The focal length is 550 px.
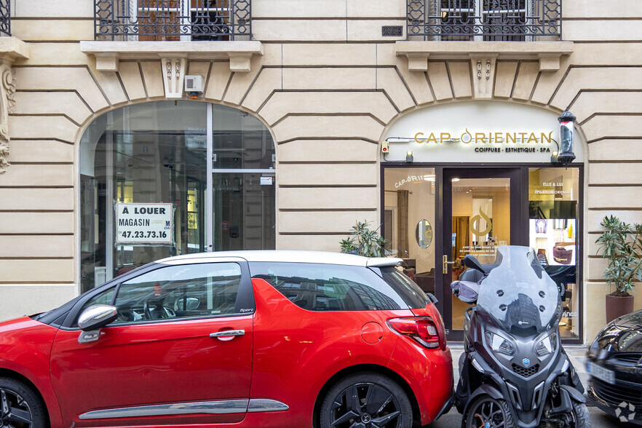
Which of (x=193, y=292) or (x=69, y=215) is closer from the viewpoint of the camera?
(x=193, y=292)

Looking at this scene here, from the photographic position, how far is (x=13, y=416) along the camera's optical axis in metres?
4.33

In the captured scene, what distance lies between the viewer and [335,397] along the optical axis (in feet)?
14.1

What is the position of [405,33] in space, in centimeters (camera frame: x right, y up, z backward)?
(137, 293, -898)

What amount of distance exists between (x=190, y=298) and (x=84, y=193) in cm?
553

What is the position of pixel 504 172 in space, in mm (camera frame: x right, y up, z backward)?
(3012, 674, -9039)

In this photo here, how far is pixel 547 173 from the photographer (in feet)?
29.5

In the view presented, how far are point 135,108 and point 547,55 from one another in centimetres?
668

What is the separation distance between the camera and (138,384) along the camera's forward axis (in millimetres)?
4309

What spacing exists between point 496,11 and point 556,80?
4.95 ft

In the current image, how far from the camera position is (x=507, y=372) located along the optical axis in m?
4.09

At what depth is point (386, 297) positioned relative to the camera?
4527 mm

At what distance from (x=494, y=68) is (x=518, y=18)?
97cm

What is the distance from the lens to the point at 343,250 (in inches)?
335

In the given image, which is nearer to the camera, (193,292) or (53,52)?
(193,292)

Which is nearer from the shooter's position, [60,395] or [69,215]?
[60,395]

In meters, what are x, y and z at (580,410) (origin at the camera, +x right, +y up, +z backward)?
(1.88, -1.42, -4.00)

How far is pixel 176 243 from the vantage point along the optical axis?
9.17 meters

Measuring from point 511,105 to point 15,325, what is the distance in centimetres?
767

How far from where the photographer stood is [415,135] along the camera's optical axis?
902cm

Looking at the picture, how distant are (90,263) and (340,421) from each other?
6367 mm
